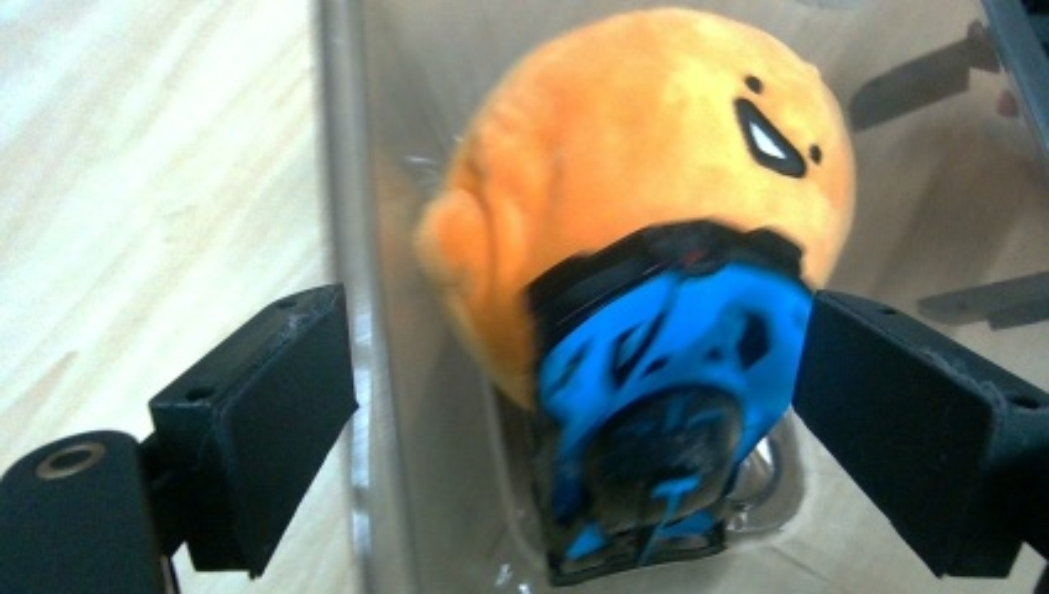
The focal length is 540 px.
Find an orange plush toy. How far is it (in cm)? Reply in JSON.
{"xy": [661, 142], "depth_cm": 14.2}
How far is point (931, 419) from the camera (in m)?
0.069
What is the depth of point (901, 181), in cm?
25.2
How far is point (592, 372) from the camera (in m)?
0.120
